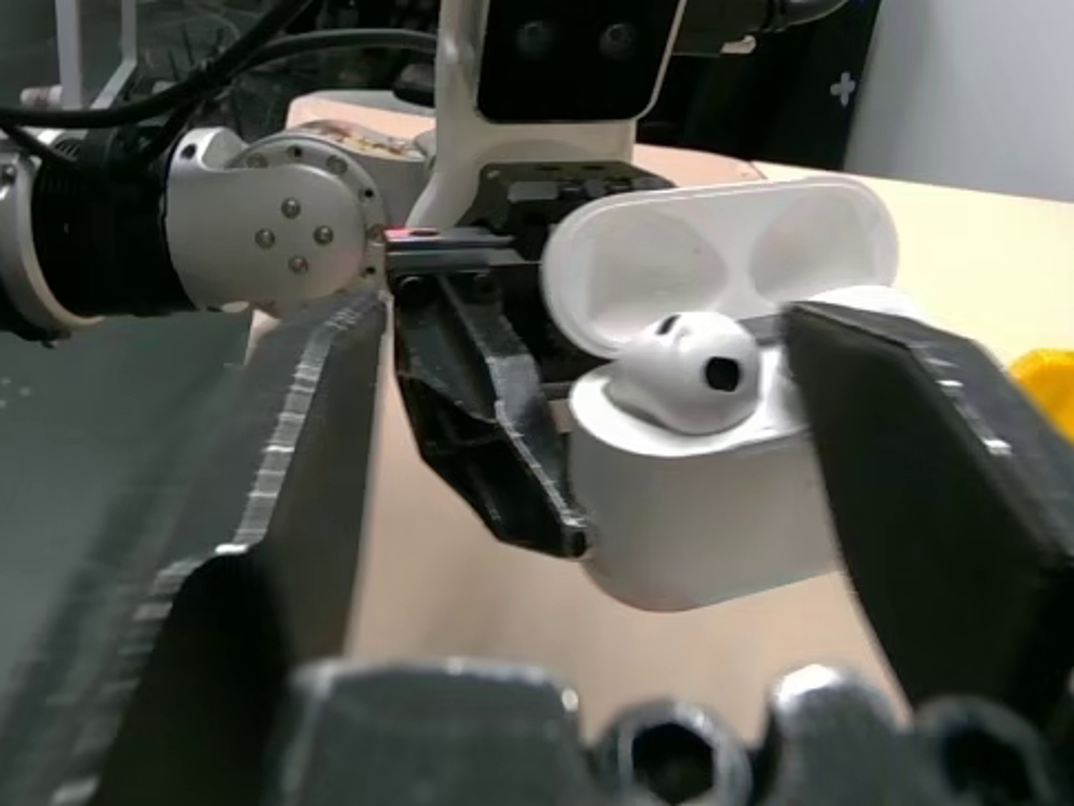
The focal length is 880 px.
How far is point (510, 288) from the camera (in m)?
0.168
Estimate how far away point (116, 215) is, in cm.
25.3
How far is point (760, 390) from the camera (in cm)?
10.7
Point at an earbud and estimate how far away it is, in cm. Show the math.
Location: (687, 375)
Endpoints: (625, 348), (757, 392)
Apparent size = √((757 − 625)² + (392 − 348)²) = 139 px
True size ≈ 1.6 cm
Depth = focal length × true size ÷ apparent size = 880 × 1.6 ÷ 139 = 10.1 cm
